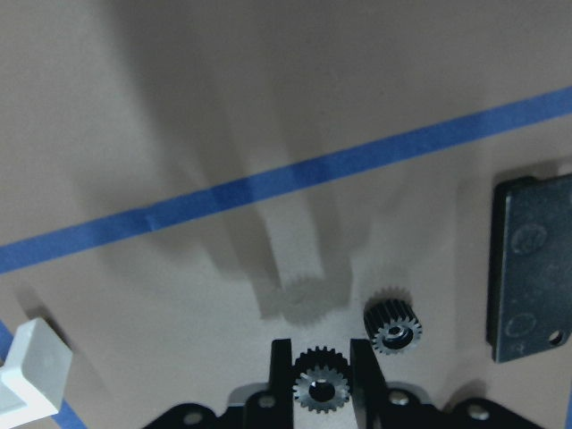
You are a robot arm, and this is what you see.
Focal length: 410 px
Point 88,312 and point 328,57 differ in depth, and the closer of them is point 328,57.
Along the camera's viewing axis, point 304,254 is 15.6 centimeters out.
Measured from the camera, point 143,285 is 15.3 centimeters away.
